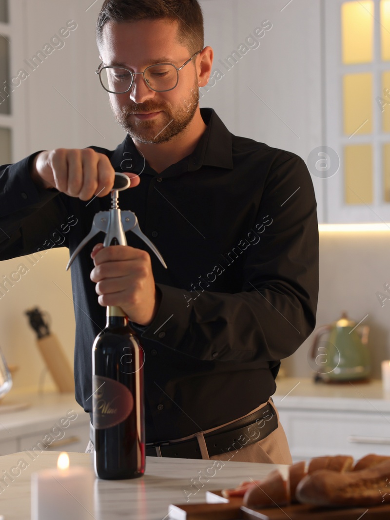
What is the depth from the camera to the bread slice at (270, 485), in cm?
90.3
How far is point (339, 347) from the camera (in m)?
3.248
